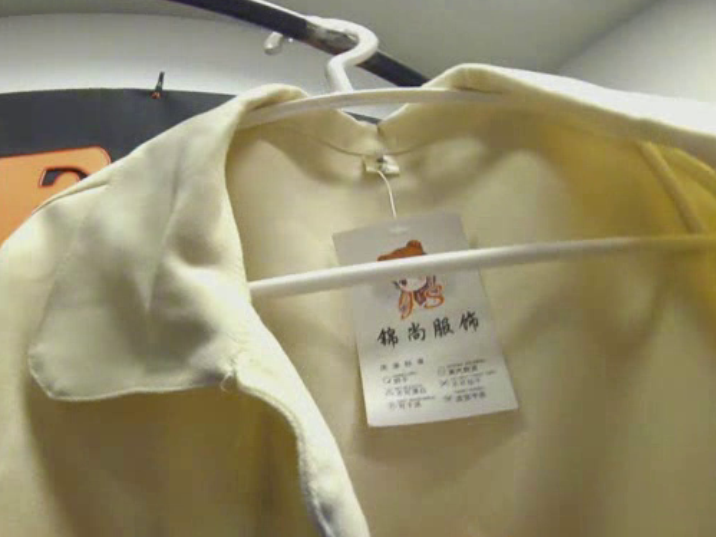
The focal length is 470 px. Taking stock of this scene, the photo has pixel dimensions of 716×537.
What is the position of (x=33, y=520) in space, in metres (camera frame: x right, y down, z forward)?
(-0.109, 0.093, 0.104)

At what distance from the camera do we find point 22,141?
80.0cm

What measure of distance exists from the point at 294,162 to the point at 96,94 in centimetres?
105.9

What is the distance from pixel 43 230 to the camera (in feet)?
0.568

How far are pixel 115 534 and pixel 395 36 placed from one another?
2572mm

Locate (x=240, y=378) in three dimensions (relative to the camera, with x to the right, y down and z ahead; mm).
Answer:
(-29, 31, 108)

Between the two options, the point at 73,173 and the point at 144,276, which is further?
the point at 73,173

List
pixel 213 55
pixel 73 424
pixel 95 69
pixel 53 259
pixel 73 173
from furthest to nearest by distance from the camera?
pixel 213 55 → pixel 95 69 → pixel 73 173 → pixel 53 259 → pixel 73 424

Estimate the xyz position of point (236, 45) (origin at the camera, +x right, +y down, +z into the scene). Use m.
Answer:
(-0.457, -1.166, 1.791)

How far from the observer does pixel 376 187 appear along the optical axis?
7.98 inches

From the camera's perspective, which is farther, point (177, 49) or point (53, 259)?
point (177, 49)

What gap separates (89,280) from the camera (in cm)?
14.8

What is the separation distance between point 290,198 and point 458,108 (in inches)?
3.66

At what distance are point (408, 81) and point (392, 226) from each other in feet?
0.519

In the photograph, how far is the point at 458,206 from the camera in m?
0.188

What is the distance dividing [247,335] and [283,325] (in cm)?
3.4

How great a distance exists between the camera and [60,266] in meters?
0.157

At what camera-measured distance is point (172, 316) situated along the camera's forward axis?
5.09 inches

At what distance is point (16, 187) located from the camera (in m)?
0.736

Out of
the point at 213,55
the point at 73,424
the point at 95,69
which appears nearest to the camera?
the point at 73,424

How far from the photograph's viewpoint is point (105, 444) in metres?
0.128

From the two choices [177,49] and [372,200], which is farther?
[177,49]

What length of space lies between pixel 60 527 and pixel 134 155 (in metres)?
0.176
